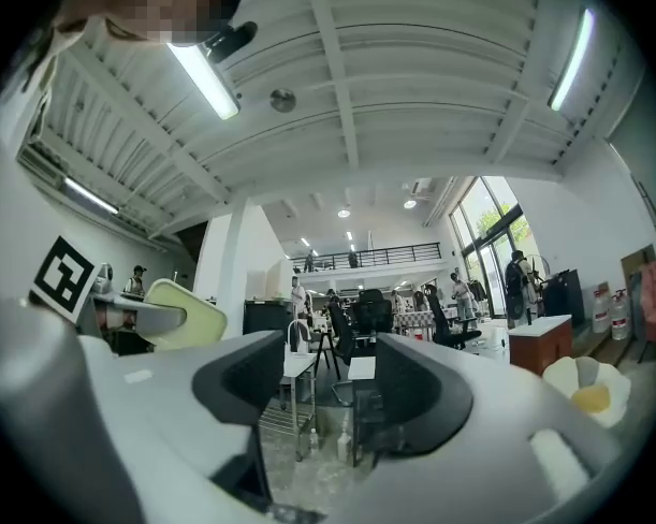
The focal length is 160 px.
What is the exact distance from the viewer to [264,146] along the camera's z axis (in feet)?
4.849

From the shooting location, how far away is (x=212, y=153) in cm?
143.6

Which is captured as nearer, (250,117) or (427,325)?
(250,117)

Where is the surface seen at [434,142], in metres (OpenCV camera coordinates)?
(1.213, -1.344, 1.364)

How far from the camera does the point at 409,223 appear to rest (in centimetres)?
700.7

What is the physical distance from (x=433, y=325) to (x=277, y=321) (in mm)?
2662

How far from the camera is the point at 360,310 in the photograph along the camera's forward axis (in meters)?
1.985

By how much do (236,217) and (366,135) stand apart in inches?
70.55

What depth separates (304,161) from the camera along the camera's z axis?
67.32 inches

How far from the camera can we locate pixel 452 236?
5.439m

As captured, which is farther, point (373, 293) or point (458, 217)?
point (458, 217)

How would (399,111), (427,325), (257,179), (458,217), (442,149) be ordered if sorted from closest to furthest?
(399,111) < (442,149) < (257,179) < (427,325) < (458,217)

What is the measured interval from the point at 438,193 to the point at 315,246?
18.594ft

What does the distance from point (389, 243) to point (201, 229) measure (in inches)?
270.40

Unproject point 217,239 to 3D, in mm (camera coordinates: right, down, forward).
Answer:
(-1810, -343, 2332)

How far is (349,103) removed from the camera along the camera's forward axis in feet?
3.148

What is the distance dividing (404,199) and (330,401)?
690.1 cm

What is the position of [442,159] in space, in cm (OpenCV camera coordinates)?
(135.3, -118.6, 145.0)

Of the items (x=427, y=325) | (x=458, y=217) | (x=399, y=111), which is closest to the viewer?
(x=399, y=111)

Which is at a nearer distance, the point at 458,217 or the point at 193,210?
the point at 193,210

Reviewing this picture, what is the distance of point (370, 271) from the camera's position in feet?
21.685

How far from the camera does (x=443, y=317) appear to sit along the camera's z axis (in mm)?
1675

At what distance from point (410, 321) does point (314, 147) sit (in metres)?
3.321
